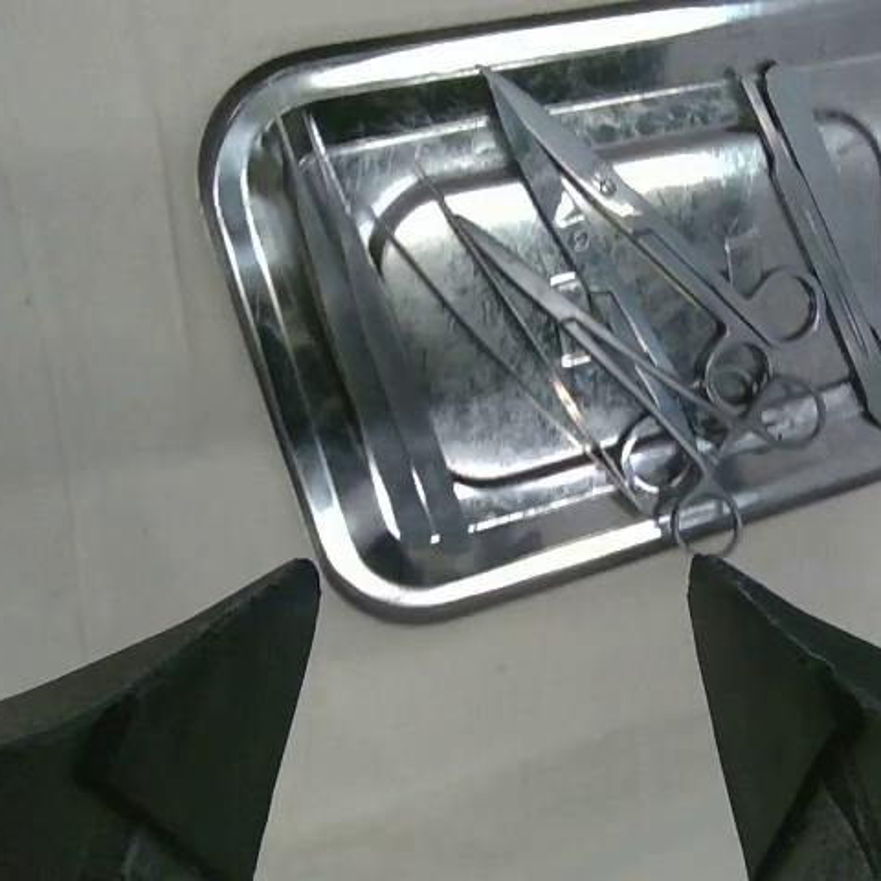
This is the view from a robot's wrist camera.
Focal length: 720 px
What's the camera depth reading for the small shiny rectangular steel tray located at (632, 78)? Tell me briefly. Maybe 20.5 cm.
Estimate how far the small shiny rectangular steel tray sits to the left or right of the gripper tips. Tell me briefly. Just about 3.5 cm to the right.
